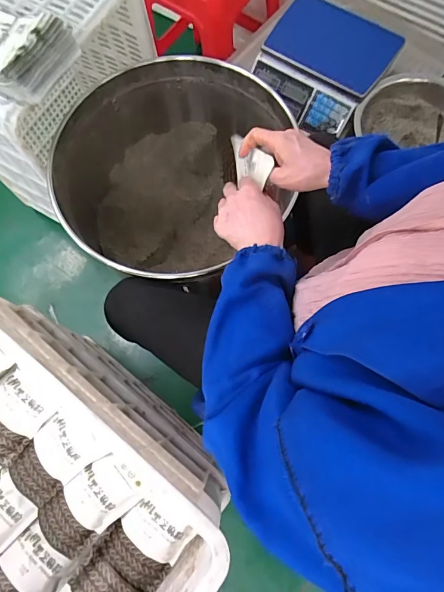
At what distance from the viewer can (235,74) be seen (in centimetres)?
86.8

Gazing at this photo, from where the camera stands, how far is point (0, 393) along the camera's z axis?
68.6 centimetres

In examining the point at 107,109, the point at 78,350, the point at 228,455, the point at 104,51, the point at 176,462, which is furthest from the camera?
the point at 104,51

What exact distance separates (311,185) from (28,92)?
522 mm

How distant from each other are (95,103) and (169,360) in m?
0.64

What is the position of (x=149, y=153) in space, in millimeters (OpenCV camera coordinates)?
(-205, -402, 1111)

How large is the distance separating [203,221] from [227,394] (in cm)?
88.9

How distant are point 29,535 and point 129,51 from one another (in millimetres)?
1133

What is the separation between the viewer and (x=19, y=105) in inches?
28.58

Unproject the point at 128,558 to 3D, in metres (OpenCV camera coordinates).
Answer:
(-0.150, 0.418, 0.610)

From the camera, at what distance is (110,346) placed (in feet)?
3.94

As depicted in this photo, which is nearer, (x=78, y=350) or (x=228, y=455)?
(x=228, y=455)

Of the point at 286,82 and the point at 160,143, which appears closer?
the point at 286,82

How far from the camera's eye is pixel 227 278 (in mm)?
492

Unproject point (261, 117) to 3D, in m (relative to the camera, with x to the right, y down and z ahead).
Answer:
(0.098, -0.443, 0.977)

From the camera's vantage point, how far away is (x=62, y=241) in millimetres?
1285

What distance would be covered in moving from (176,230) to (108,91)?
0.41 metres

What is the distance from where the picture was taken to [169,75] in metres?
0.92

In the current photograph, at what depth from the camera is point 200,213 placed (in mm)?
1210

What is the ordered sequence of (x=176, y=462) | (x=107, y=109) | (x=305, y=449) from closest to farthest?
(x=305, y=449) → (x=176, y=462) → (x=107, y=109)

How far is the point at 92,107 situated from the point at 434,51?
0.95 m

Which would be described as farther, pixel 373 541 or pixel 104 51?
pixel 104 51

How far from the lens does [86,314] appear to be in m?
1.23
